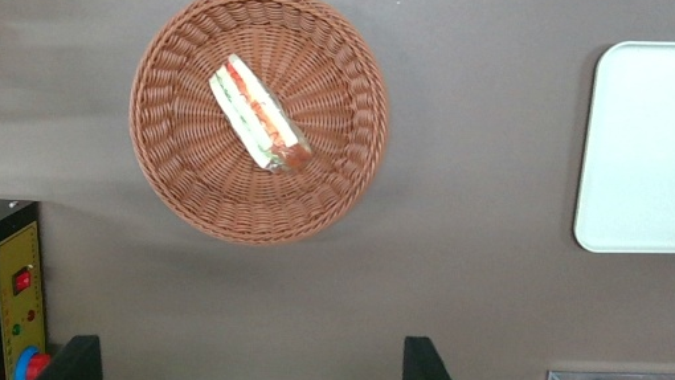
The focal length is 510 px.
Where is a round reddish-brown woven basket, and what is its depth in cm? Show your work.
Location: (166, 109)
Edge pixels: (130, 115), (388, 115)
Apparent size = 388 - 130 = 258 px
Real size ≈ 29.2 cm
Depth = focal length × real size / apparent size = 510 × 29.2 / 258 = 57.7 cm
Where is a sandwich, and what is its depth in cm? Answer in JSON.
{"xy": [256, 113], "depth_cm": 54.0}
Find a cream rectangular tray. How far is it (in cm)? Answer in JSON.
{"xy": [655, 148], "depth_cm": 63.8}
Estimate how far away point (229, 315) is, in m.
0.69
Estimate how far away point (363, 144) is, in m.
0.60
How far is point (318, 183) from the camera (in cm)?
63.2
